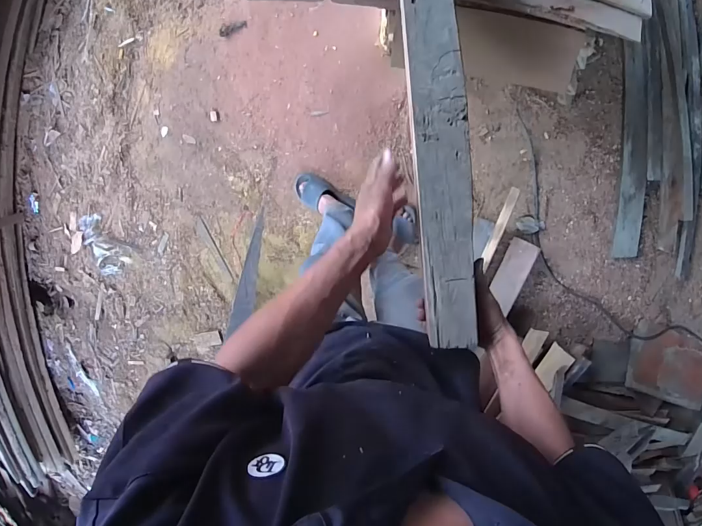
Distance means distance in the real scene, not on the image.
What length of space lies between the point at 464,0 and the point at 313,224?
93.6 cm

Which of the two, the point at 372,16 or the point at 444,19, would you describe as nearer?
the point at 444,19

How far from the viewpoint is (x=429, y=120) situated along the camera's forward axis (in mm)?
490

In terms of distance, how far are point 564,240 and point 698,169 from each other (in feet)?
2.207

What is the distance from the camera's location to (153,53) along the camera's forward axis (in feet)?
4.240

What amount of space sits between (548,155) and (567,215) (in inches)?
9.60

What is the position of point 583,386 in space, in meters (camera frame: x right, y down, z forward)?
(0.955, 0.557, 1.429)

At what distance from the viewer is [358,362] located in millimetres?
558

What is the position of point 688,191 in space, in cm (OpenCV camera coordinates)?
(129.9, -24.5, 112.2)

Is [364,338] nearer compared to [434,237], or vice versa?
[434,237]

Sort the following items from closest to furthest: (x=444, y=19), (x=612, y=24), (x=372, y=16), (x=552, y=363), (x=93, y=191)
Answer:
1. (x=444, y=19)
2. (x=612, y=24)
3. (x=372, y=16)
4. (x=552, y=363)
5. (x=93, y=191)

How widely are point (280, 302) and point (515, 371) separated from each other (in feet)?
1.091

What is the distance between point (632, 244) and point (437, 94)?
129.3cm

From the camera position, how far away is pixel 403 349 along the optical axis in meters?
0.580

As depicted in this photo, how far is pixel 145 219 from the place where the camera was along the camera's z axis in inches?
57.71

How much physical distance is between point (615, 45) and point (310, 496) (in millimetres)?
1627

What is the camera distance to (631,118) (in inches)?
45.65

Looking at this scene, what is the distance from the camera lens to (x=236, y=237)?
1465 mm

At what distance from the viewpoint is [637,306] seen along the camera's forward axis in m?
1.367

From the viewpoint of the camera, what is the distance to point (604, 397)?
1.438 metres

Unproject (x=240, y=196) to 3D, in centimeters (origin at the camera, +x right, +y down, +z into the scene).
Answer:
(-40.5, -23.2, 139.8)

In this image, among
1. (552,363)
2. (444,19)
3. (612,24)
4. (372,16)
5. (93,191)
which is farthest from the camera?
(93,191)
